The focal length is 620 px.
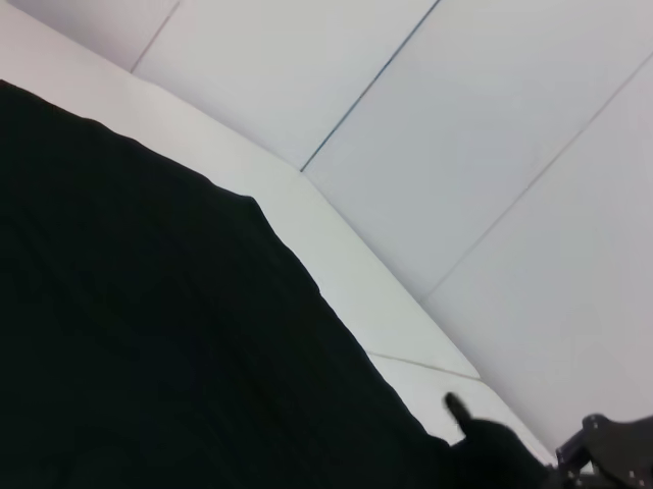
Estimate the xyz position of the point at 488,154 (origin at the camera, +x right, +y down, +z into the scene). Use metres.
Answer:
(0.280, -0.156, 1.035)

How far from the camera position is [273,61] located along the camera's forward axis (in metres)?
1.081

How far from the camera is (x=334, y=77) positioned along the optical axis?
3.763ft

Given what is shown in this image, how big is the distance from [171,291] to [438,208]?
26.99 inches

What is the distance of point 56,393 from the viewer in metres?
0.306

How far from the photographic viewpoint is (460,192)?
105.1 centimetres

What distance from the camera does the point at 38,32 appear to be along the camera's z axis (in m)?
0.792

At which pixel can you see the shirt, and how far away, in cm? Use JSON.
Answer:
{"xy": [153, 336], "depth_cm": 40.5}

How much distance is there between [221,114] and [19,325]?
32.31 inches

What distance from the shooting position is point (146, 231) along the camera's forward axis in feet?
1.718

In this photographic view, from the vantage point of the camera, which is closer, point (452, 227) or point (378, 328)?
point (378, 328)

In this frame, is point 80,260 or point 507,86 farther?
point 507,86

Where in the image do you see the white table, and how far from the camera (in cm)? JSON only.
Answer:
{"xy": [337, 256], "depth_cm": 92.7}

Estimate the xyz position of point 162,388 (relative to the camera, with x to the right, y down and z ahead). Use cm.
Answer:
(-9.2, 8.3, 36.6)

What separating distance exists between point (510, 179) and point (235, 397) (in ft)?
2.386

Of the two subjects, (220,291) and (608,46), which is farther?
(608,46)

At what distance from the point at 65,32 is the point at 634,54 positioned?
82.7cm

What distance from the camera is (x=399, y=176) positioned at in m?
1.122

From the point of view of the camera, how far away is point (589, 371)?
34.86 inches
